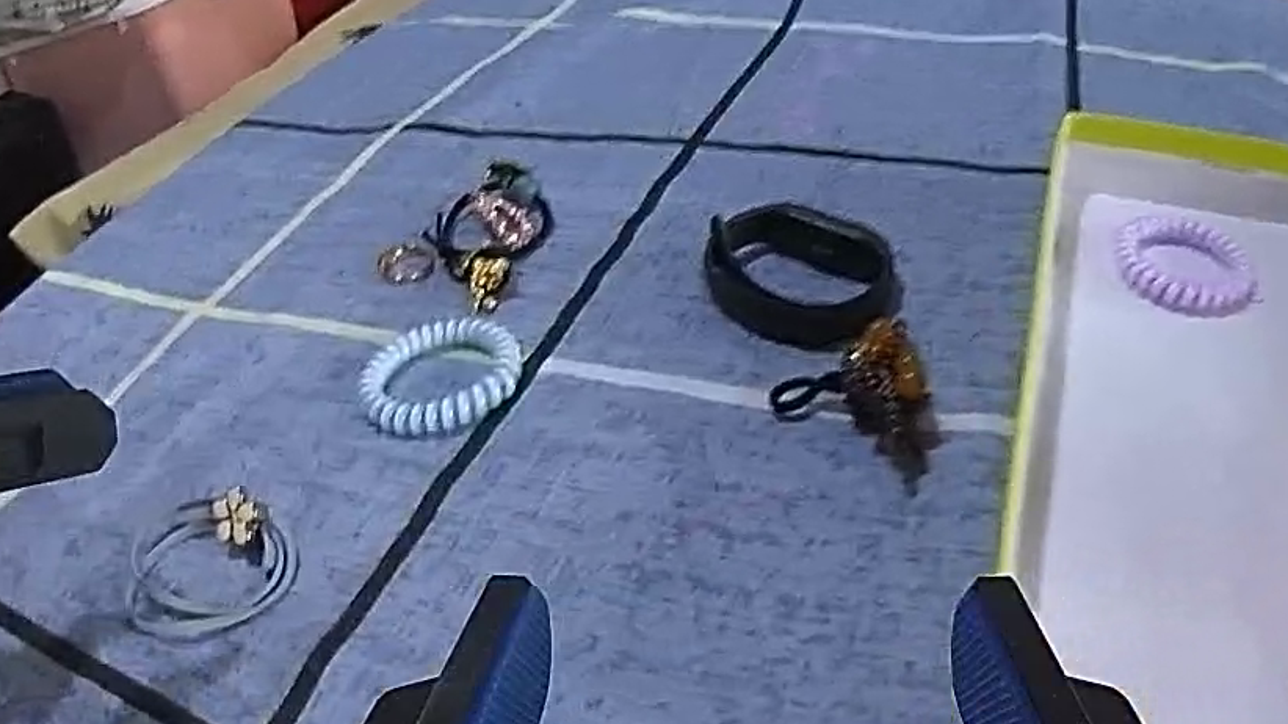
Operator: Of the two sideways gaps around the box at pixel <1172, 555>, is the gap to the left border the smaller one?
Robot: no
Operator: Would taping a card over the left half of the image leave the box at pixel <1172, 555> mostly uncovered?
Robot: yes
